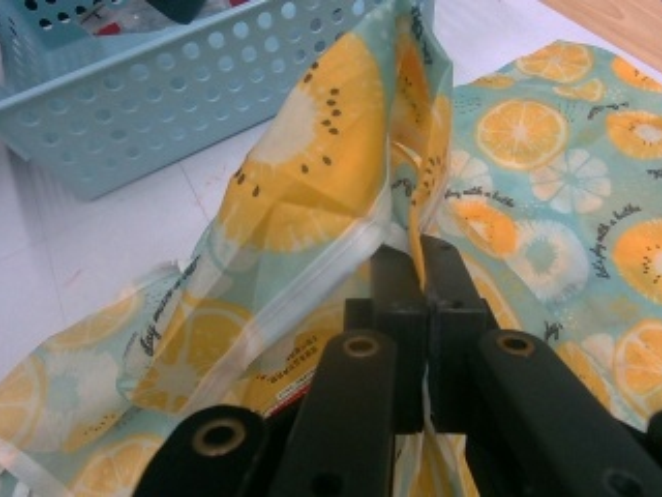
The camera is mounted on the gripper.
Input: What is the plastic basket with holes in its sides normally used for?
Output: It is normally used for storing and carrying small items.
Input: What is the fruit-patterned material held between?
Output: The fruit-patterned material is held between the black gripper jaws.
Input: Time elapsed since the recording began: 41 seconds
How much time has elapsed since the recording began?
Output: 41 seconds have elapsed since the recording began.
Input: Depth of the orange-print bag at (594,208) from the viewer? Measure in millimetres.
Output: The orange-print bag at (594,208) appears at a camera distance of 228 millimeters.
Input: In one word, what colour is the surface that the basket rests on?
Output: White
